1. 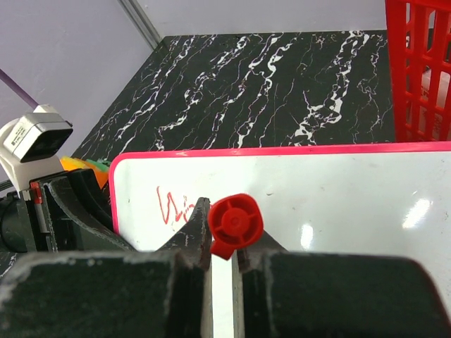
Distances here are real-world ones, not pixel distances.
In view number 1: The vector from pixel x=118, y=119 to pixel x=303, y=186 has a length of 21.8 inches.
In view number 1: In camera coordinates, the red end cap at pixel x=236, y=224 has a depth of 3.2 inches.
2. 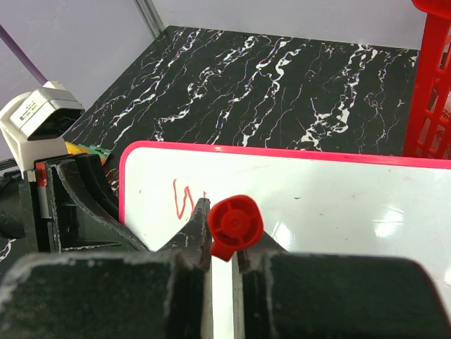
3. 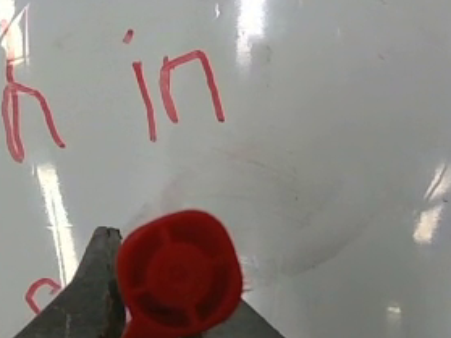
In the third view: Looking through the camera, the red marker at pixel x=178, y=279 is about 3.1 inches away.
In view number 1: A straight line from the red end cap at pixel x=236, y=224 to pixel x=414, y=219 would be 5.6 inches long.
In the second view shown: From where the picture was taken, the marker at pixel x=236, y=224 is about 3.2 inches away.
